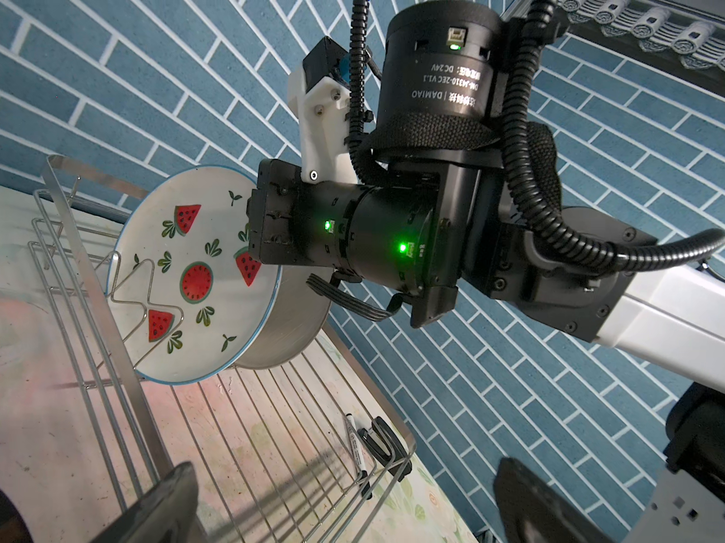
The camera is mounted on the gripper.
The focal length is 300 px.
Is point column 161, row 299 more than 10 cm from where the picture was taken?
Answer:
yes
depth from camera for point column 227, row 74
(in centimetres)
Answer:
approx. 46.4 cm
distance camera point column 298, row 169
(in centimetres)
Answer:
approx. 20.3 cm
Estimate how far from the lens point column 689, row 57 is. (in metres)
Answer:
approx. 0.641 m
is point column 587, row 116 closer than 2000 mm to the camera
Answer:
yes
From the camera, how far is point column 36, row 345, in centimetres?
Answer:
approx. 24.9 cm
